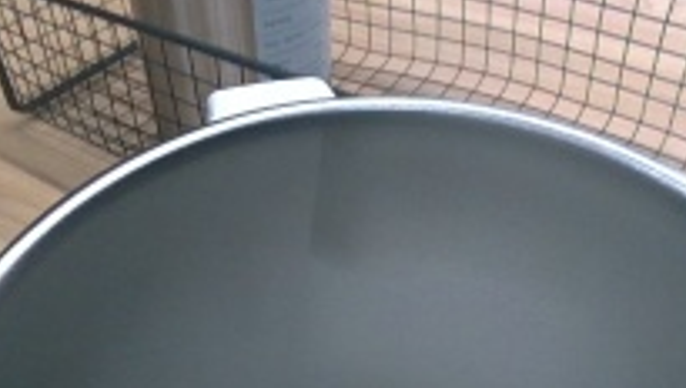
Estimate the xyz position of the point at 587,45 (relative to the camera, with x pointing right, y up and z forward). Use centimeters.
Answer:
(13.5, 8.2, 42.4)

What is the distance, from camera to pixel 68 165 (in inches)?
13.61

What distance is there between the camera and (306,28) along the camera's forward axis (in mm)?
310

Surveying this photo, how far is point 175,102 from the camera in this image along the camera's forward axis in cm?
32.2

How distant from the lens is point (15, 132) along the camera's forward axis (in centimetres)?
37.1

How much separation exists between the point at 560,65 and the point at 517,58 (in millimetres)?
24

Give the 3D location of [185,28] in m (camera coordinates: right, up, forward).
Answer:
(-0.063, 0.065, 0.295)

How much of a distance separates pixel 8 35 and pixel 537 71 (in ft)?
1.047

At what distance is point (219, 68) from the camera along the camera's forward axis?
30.2cm

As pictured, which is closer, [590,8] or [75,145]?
[75,145]

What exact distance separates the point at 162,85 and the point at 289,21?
6.5cm

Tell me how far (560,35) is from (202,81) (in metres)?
0.226

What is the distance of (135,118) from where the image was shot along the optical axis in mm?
375

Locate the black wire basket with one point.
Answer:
(597, 55)

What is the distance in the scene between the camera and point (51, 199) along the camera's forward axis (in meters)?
0.324

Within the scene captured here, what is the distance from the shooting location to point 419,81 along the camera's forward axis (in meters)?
0.395
